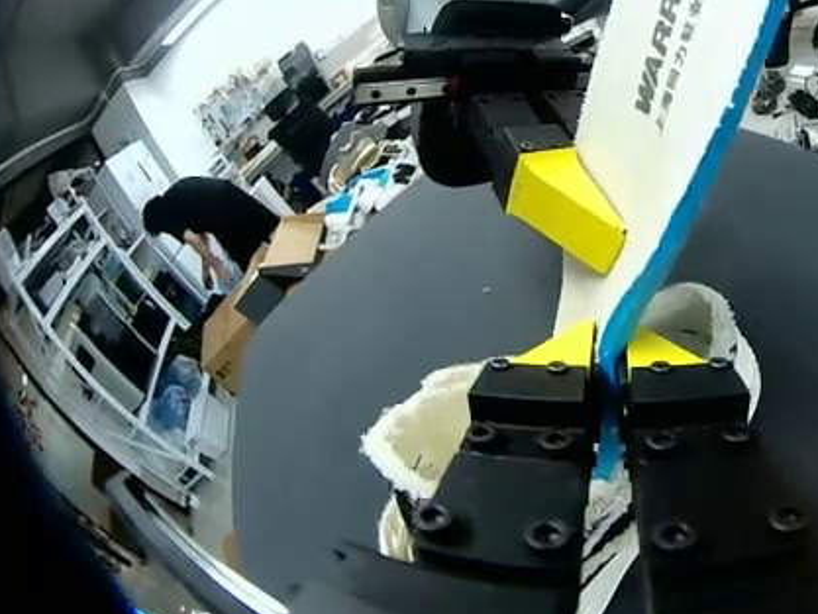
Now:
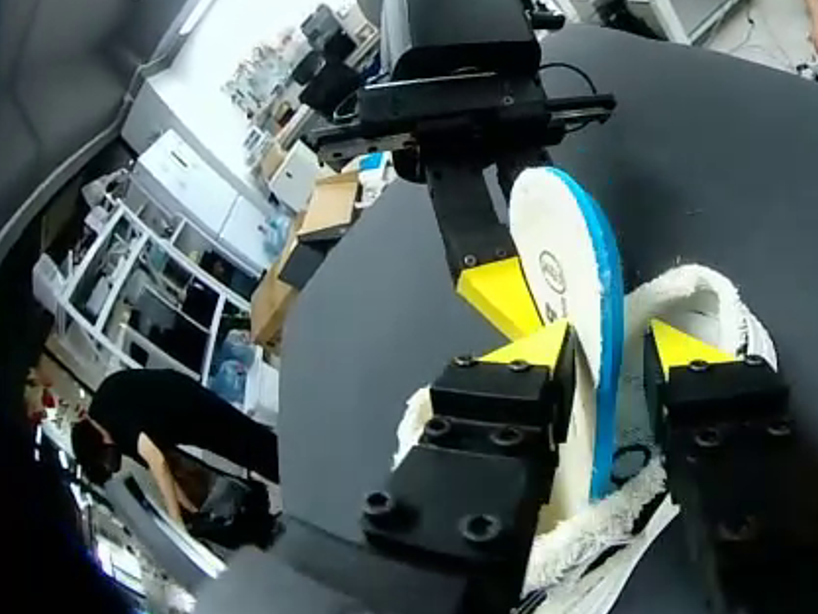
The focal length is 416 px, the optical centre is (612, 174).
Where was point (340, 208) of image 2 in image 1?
[303, 248]
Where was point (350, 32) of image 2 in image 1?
[325, 76]
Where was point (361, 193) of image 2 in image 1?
[326, 235]
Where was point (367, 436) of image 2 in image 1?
[336, 455]
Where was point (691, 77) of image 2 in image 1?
hidden
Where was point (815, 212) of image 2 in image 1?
[780, 241]
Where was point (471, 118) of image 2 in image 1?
moved
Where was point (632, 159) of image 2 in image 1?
hidden
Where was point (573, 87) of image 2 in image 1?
hidden
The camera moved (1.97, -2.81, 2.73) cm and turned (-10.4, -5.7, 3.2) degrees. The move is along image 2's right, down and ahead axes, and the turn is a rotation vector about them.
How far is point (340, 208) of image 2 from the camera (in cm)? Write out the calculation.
In image 1: (303, 248)
Lens distortion: too large to triangulate
Depth by eye: about 114.8 cm
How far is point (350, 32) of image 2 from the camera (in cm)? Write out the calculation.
In image 1: (325, 76)
Lens distortion: too large to triangulate
Depth by eye: about 343.7 cm
